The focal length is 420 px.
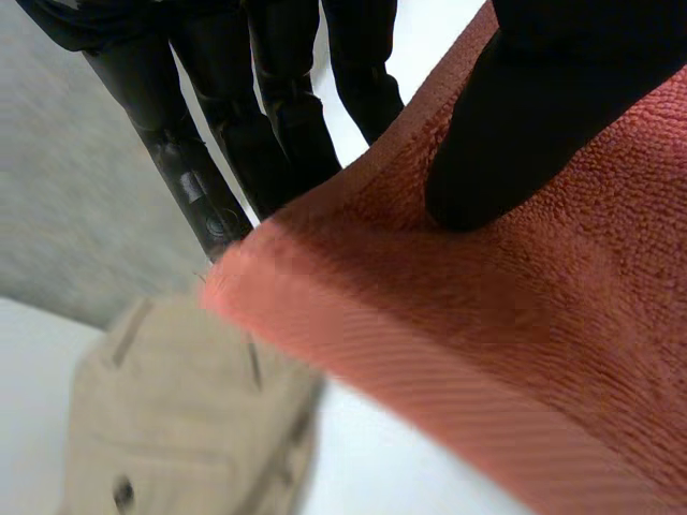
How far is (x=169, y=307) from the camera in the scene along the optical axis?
293mm

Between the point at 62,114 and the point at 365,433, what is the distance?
547 mm

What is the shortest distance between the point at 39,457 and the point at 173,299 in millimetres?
242

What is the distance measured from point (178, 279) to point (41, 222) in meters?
0.188

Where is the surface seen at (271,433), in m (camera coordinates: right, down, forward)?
(-0.042, 0.098, 0.239)

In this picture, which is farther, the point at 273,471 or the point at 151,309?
the point at 151,309

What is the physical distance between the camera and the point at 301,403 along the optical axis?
0.811 feet

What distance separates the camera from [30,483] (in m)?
0.361

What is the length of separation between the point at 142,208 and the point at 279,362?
0.443 metres

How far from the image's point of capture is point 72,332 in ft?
1.859

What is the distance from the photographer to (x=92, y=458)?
0.281 meters

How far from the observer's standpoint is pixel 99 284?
0.596m

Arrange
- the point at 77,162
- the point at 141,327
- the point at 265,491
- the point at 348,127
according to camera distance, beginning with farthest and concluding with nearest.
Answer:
the point at 77,162 → the point at 348,127 → the point at 141,327 → the point at 265,491

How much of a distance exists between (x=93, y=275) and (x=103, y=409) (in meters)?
0.362

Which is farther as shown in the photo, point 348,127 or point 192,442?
point 348,127

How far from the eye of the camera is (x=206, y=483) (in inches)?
9.23

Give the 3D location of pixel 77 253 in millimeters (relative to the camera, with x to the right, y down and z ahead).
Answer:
(-366, -10, 574)

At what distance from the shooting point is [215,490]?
231 mm

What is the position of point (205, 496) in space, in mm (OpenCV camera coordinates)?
(-77, 130, 231)

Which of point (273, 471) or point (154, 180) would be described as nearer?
point (273, 471)

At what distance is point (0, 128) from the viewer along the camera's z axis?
0.502 m

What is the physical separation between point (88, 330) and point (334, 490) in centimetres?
51.5

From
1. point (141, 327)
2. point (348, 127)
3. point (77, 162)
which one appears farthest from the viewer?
point (77, 162)
